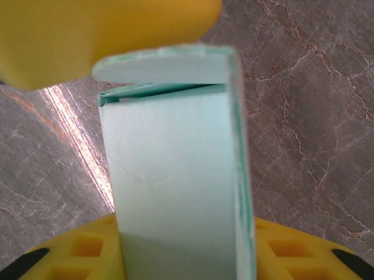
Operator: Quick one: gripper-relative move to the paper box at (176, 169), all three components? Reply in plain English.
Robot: Relative to the jaws and in their own frame, the paper box at (176, 169) is 0.4 cm left, 3.6 cm up and 1.4 cm back.
